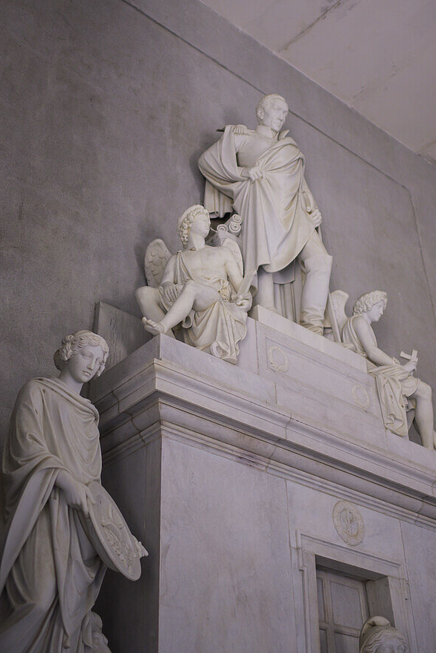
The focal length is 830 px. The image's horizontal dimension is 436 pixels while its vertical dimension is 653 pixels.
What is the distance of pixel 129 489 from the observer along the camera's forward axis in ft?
15.5

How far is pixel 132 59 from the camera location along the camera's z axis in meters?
7.80

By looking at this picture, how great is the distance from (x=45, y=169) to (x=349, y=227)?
153 inches

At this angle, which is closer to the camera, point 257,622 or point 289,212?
point 257,622

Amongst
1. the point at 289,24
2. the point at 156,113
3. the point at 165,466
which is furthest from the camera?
the point at 289,24

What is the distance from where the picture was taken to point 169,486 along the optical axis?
14.8 feet

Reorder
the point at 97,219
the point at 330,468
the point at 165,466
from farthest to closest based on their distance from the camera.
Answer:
the point at 97,219 → the point at 330,468 → the point at 165,466

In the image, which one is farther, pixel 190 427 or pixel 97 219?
pixel 97 219

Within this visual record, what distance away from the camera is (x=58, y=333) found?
5.74 m

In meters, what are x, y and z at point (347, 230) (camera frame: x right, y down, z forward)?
(1.42, -1.05, 9.07)

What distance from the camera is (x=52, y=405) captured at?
445cm

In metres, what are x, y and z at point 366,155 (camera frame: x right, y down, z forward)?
(1.83, -2.11, 10.18)

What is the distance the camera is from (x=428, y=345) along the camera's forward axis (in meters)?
9.17

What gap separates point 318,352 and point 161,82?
134 inches

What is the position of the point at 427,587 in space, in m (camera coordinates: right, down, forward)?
(1.46, 1.81, 5.79)

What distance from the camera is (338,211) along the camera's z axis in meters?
9.12

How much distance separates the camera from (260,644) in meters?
4.53

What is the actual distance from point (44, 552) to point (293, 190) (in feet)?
14.2

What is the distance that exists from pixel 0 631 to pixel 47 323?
244 centimetres

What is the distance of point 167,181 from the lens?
7.44 meters

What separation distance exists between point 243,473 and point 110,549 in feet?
3.86

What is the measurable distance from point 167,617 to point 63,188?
358 cm

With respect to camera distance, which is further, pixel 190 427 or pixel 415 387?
pixel 415 387
